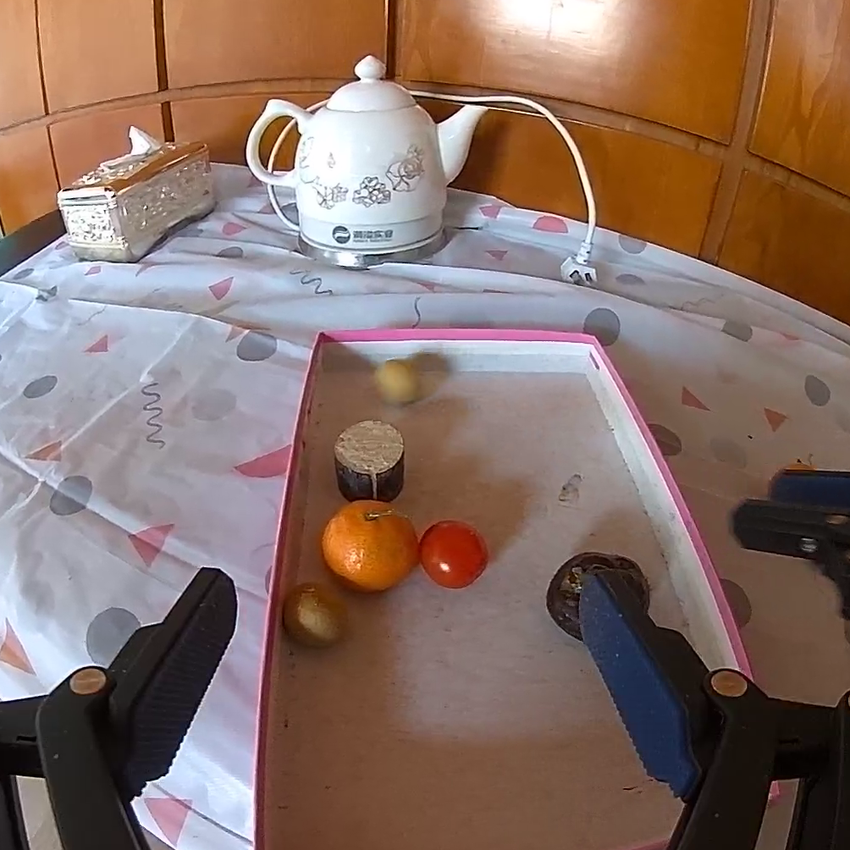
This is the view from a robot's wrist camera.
- Which is longer when measured in real life, the tomato at pixel (455, 558) or the tissue box at pixel (121, 210)? Answer in JSON.
- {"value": "tissue box"}
- How do I get the pink-rimmed tray at pixel (455, 745) to the location of the tissue box at pixel (121, 210)? Answer in camera directions: left/right, up/down, forward/back. Report lengths in centimetres. Round it. Use signs: + is right and down and forward. Answer in JSON.
- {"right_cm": -33, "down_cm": -36, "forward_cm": 29}
- With respect to the tomato at pixel (455, 558), where is the tissue box at pixel (121, 210) in depth from the camera: farther or closer? Answer in JSON.
- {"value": "farther"}
